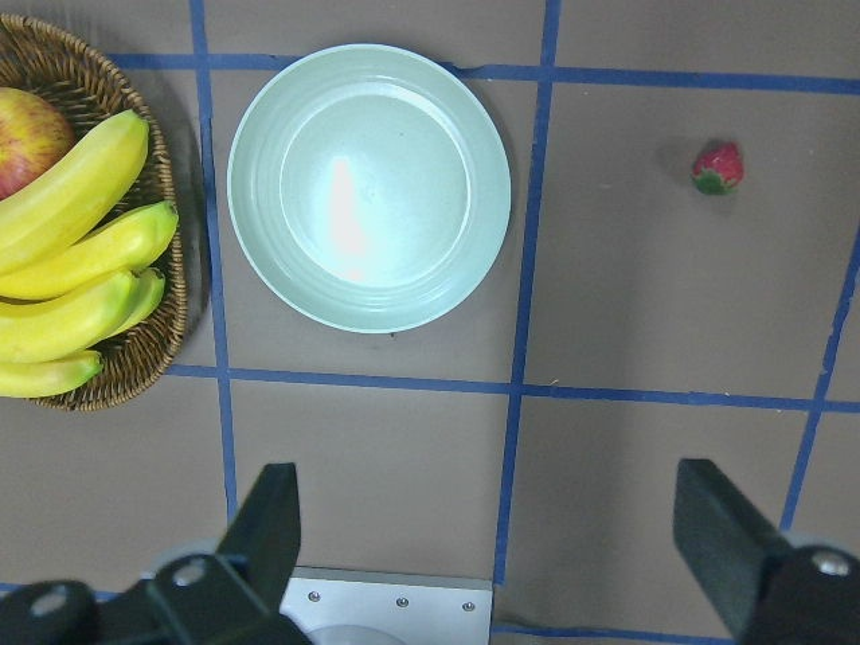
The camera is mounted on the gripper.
- Which half of the picture (left or right) would you mask so that the strawberry at x=718, y=171 disappears?
- Right
- To set a sponge in the opposite half of the image from the strawberry at x=718, y=171, should the robot put it in the right or left half?
- Left
